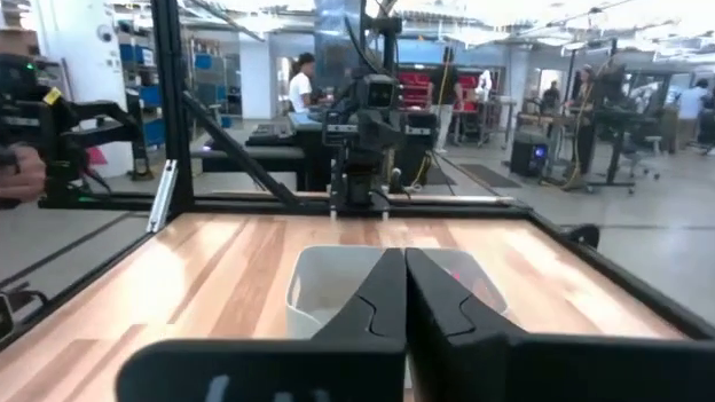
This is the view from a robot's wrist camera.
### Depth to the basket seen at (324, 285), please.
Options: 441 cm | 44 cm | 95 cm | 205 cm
44 cm

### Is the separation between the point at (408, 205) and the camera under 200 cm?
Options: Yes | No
Yes

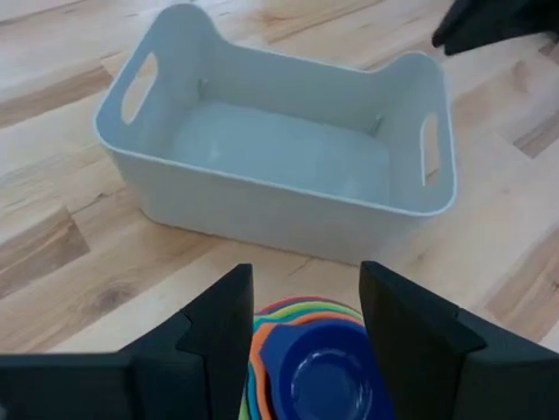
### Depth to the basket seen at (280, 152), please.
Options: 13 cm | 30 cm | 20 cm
30 cm

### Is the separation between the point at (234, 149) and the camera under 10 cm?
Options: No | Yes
No

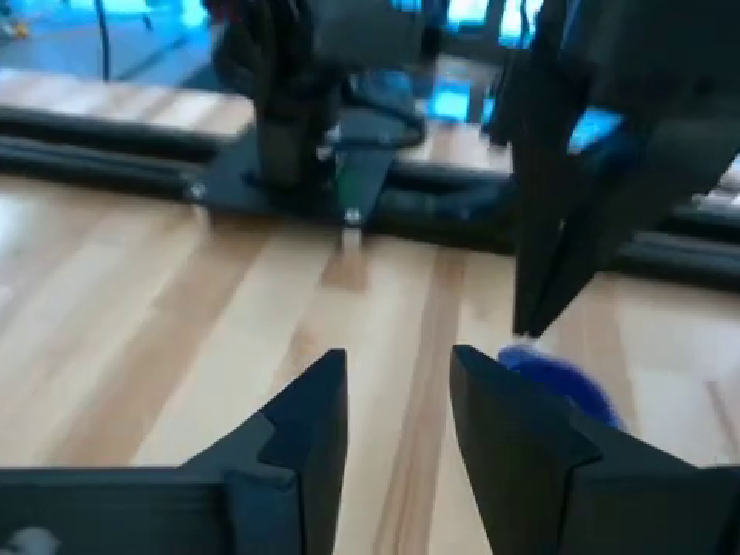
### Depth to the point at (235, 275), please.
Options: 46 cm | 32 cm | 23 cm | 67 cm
32 cm

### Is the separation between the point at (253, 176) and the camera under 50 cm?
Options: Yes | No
Yes

